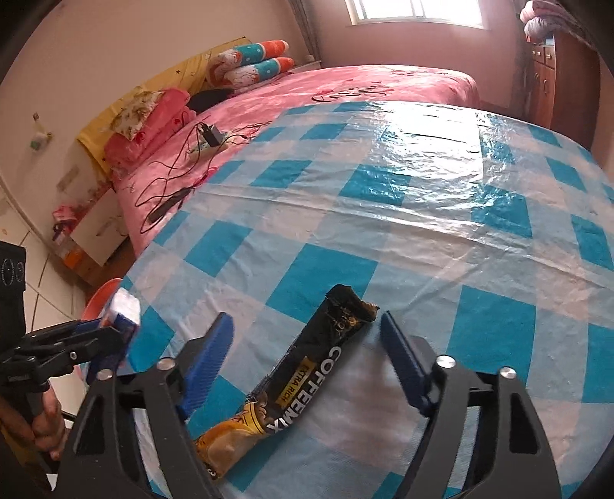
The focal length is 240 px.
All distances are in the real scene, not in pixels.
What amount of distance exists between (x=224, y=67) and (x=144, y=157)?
3.312ft

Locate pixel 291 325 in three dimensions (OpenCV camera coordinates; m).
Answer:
(-0.011, 0.043, 0.139)

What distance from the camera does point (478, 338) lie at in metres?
0.099

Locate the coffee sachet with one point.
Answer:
(307,368)

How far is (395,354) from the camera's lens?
0.091 metres

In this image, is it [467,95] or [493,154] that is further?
[467,95]

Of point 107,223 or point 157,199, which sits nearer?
point 157,199

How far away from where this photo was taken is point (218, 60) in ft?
4.437

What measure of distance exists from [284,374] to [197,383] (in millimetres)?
46

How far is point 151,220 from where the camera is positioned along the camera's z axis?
1.717 feet

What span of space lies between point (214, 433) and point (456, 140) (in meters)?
0.340

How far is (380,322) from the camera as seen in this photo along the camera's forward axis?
11.5 centimetres

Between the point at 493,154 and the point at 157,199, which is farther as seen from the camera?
the point at 157,199

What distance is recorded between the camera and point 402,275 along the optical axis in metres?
0.139

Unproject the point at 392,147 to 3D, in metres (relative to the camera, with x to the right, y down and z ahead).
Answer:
(0.092, -0.119, 0.235)

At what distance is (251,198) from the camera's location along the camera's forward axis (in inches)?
9.52

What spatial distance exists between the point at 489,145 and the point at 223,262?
1.042 feet

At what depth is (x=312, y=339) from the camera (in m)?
0.109
